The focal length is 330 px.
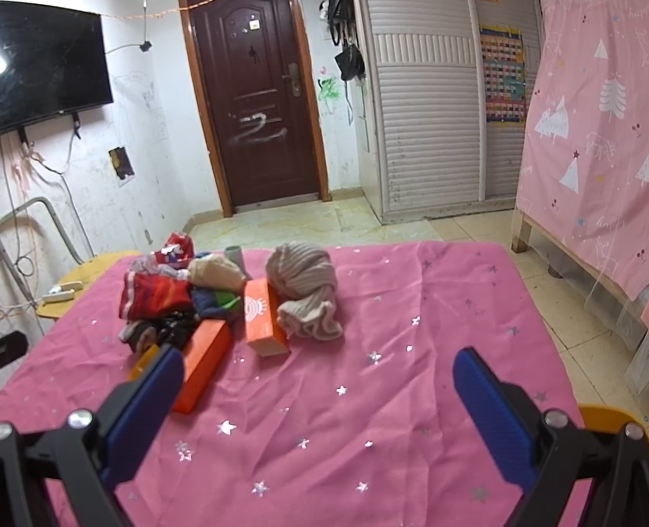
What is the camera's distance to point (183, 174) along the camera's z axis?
2.42 meters

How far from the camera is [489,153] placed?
1.92 metres

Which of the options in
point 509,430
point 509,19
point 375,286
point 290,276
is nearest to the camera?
point 509,430

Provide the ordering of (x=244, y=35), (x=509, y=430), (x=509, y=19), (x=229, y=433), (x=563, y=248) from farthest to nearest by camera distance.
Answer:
1. (x=244, y=35)
2. (x=509, y=19)
3. (x=563, y=248)
4. (x=229, y=433)
5. (x=509, y=430)

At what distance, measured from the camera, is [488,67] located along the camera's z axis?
161.7 cm

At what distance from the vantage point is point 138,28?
1.55 metres

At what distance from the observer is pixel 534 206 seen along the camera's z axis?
4.498ft

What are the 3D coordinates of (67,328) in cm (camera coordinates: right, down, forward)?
(-34.2, 8.6, 33.1)

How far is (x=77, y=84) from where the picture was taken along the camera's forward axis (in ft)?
3.27

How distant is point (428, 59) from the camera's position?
1570mm

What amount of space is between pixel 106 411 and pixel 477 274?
34.4 cm

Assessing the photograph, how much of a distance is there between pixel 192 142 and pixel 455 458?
2.63 metres

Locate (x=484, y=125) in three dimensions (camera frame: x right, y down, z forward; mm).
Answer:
(1024, -881, 1783)

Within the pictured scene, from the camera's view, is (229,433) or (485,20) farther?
(485,20)

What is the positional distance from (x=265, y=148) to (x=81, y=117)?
1473mm

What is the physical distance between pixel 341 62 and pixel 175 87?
130.7cm

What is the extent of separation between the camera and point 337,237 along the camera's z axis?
2.06 m

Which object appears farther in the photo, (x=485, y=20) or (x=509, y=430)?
(x=485, y=20)

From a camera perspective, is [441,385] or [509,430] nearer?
[509,430]

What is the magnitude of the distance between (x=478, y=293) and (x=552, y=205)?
4.369 ft

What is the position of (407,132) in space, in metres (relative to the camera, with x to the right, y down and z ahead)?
(0.498, -0.783, 1.808)

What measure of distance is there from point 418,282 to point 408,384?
0.426 feet

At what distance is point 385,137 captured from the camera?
5.961 feet
